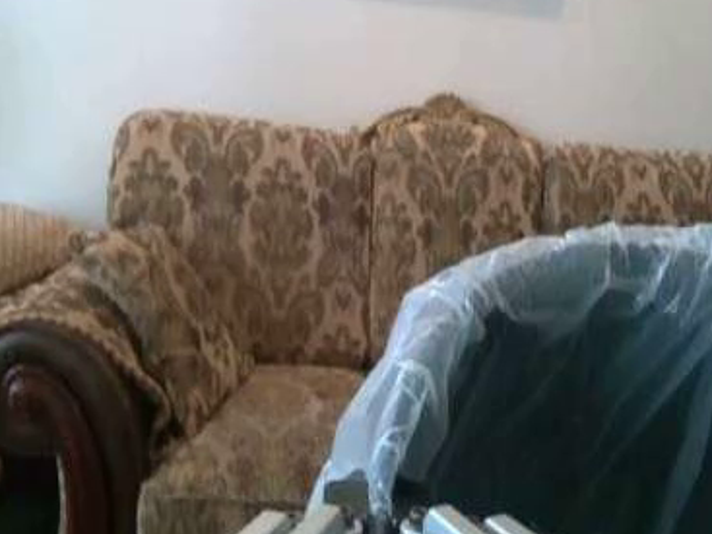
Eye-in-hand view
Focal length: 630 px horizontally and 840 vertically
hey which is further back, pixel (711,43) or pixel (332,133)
Pixel (711,43).
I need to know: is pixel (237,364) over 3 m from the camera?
No.
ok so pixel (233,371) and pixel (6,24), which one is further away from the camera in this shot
Pixel (6,24).
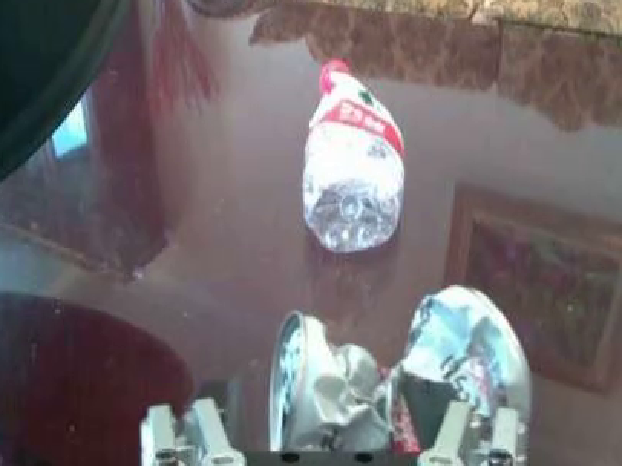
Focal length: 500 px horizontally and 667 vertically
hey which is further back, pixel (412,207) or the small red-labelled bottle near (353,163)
Pixel (412,207).
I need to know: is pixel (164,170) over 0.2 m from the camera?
Yes.
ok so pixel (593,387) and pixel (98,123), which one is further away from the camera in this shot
Pixel (98,123).
